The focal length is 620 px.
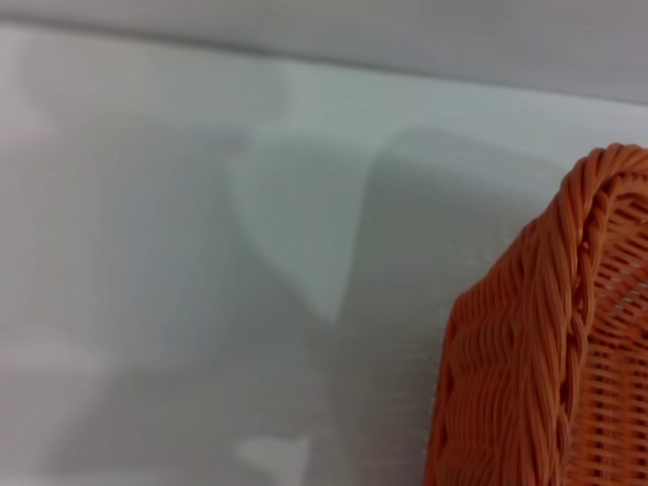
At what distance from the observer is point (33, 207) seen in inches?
11.40

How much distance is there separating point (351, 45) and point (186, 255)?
0.463ft

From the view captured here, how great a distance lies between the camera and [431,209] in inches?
13.35

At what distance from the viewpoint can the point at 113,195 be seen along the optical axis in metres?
0.300

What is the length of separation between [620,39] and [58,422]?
1.118ft

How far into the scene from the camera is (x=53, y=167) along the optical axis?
296 mm

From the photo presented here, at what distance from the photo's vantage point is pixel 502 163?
36.4cm

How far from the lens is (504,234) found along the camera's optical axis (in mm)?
345

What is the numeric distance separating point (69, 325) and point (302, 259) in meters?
0.113

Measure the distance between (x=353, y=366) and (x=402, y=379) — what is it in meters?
0.027

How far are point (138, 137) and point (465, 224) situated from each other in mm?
179

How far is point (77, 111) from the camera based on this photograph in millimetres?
306

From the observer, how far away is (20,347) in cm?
27.3

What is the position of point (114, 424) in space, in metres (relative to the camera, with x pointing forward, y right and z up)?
(0.274, -0.089, -0.079)

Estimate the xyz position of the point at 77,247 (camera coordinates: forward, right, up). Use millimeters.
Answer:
(290, -112, -1)

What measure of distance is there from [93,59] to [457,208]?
0.206 meters

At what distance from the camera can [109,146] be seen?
1.004 ft

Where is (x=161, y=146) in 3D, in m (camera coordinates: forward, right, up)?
(0.313, -0.079, 0.050)
